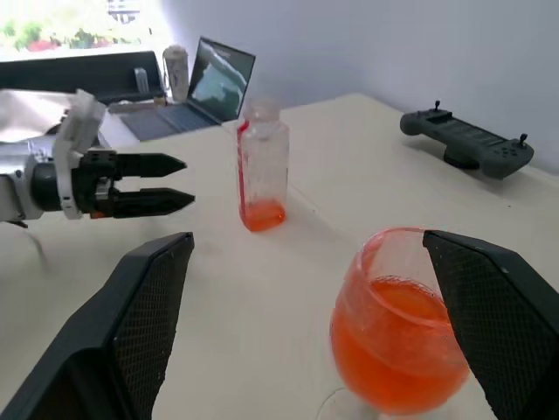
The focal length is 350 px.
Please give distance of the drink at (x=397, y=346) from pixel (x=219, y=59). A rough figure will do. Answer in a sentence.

The segment joining the drink at (x=397, y=346) and pixel (x=219, y=59) has a length of 112 cm.

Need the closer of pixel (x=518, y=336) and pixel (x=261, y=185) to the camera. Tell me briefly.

Depth-wise, of pixel (x=518, y=336) and pixel (x=261, y=185), the nearer is pixel (x=518, y=336).

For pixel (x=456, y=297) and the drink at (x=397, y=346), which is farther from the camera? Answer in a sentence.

Looking at pixel (x=456, y=297) and the drink at (x=397, y=346), the one further back is the drink at (x=397, y=346).

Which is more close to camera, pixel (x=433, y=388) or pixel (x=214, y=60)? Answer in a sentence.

Between pixel (x=214, y=60) and pixel (x=433, y=388), the nearer to the camera turns out to be pixel (x=433, y=388).

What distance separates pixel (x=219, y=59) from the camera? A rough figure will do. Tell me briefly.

Pixel (x=219, y=59) is at a depth of 111 cm.

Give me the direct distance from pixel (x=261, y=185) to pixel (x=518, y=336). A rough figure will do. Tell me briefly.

Going straight from pixel (x=261, y=185) to pixel (x=518, y=336) covers 35 cm.

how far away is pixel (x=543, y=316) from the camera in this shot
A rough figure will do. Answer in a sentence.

The distance between the camera and pixel (x=543, y=316) comes out to 6 cm.

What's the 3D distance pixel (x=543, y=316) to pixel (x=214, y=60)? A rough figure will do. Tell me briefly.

The Euclidean distance from pixel (x=543, y=316) to pixel (x=214, y=60) measures 121 cm.

